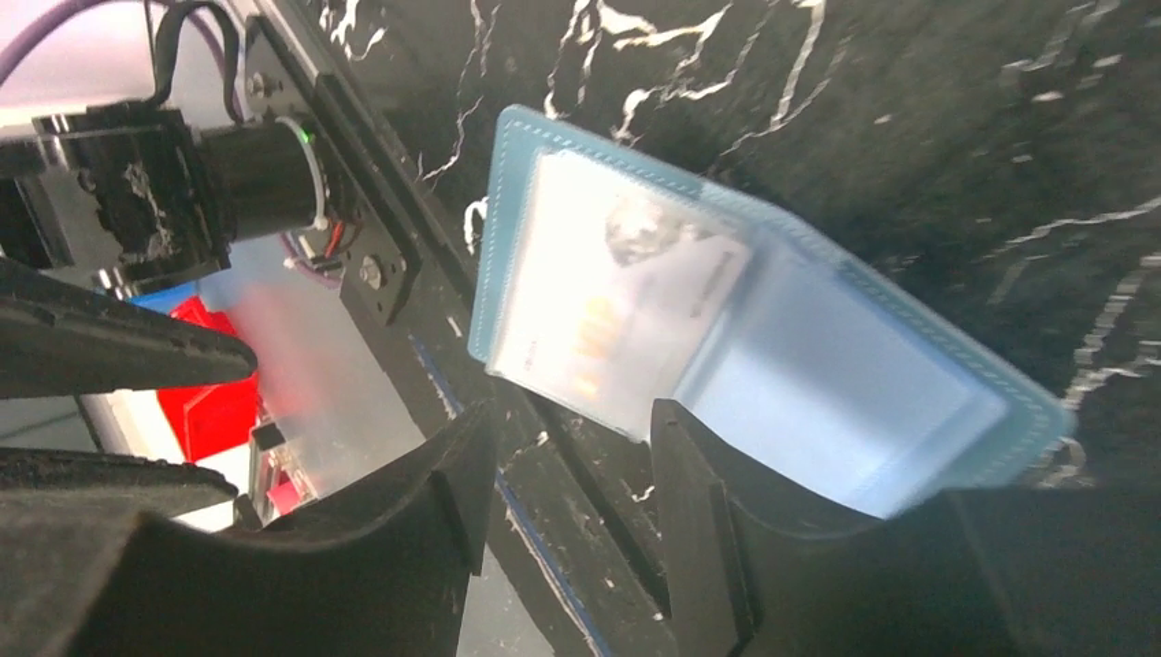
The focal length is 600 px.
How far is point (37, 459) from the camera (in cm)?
10.9
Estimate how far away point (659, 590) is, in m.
0.262
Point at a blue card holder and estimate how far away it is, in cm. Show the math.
Pixel: (719, 314)
Endpoints: (484, 235), (1039, 454)
Size in the image = √((1039 - 484)² + (454 - 235)²) = 597 px
Real size ≈ 15.5 cm
Depth = focal length · real size / size in the image = 600 · 15.5 / 597 = 15.6 cm
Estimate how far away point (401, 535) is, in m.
0.073
